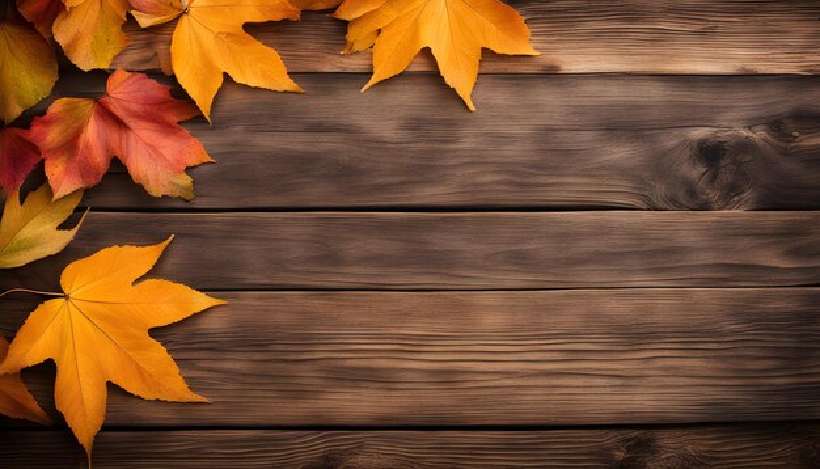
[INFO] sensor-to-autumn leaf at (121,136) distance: 0.66m.
